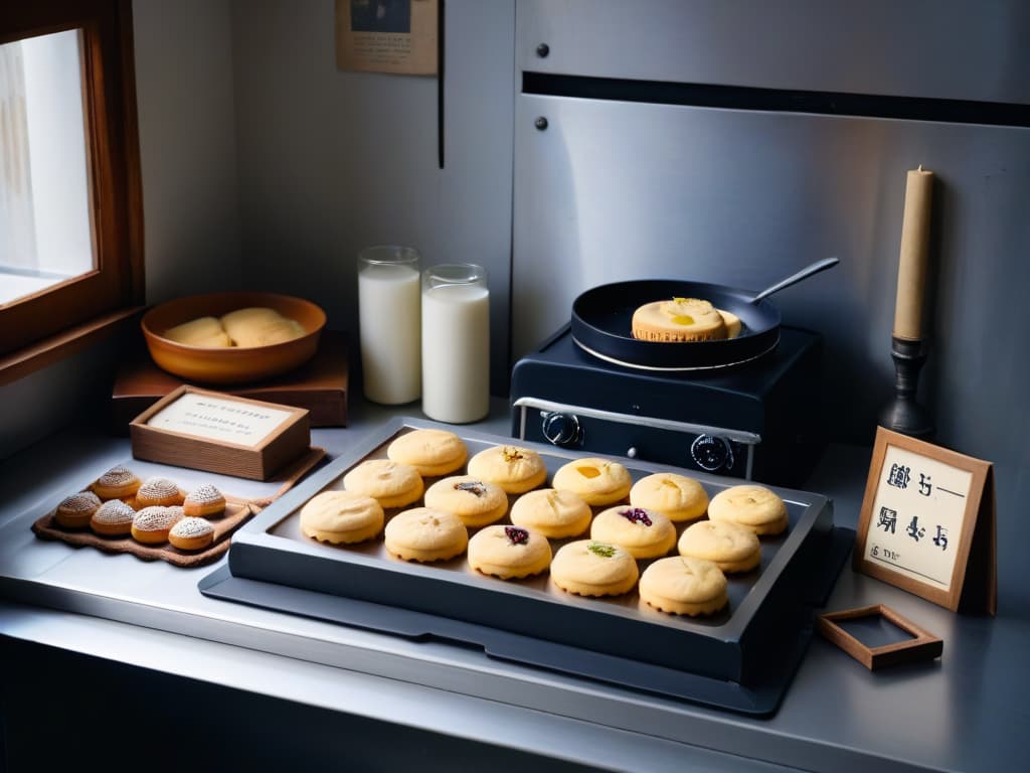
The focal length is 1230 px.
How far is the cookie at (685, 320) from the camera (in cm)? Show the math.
Endpoints: (631, 321), (724, 320)
True size ~ 12.9 cm
Size in pixels = sqrt((724 - 631)**2 + (321 - 320)**2) = 93 px
Depth = focal length * true size / size in pixels = 1230 * 12.9 / 93 = 170.6 cm
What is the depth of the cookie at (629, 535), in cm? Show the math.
Endpoints: (594, 518), (675, 546)
True size ~ 9.8 cm
Size in pixels = sqrt((675 - 594)**2 + (546 - 518)**2) = 86 px
Depth = focal length * true size / size in pixels = 1230 * 9.8 / 86 = 140.2 cm
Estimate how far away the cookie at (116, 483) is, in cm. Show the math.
Endpoints: (91, 484), (141, 484)
True size ~ 6.5 cm
Size in pixels = 141 - 91 = 50 px
Depth = focal length * true size / size in pixels = 1230 * 6.5 / 50 = 159.9 cm
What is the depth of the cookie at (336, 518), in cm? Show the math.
Endpoints: (299, 518), (384, 518)
True size ~ 9.9 cm
Size in pixels = 384 - 299 = 85 px
Depth = focal length * true size / size in pixels = 1230 * 9.9 / 85 = 143.3 cm
